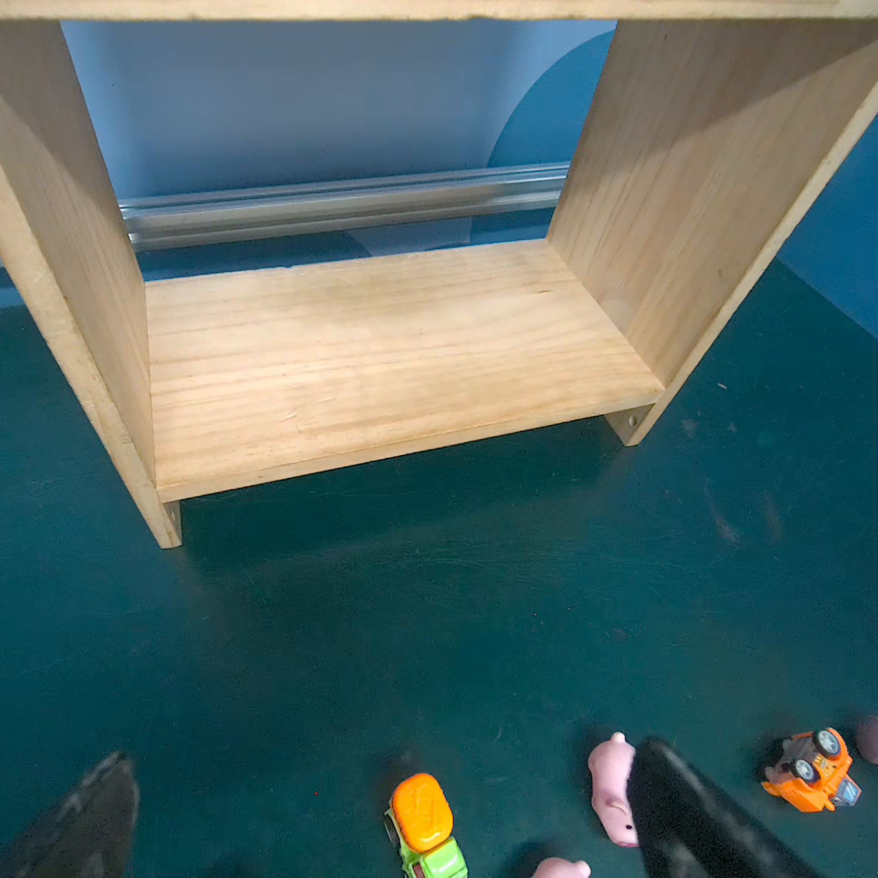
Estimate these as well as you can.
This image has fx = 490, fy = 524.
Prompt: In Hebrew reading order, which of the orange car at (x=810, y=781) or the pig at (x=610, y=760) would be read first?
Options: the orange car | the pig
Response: the orange car

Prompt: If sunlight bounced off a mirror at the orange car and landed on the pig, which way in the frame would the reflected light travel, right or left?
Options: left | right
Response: left

